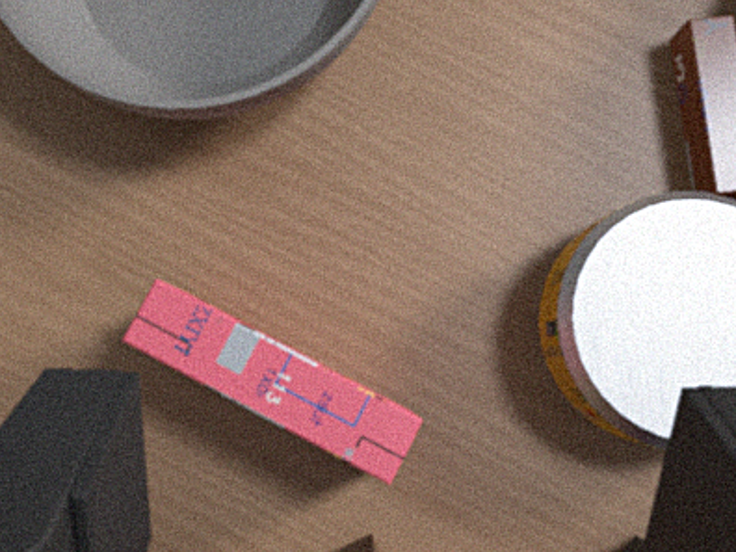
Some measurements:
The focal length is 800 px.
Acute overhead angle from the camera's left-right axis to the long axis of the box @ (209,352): 27°
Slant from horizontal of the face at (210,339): 0°
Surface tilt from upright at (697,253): 90°
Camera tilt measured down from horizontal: 83°
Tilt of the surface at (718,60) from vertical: 90°
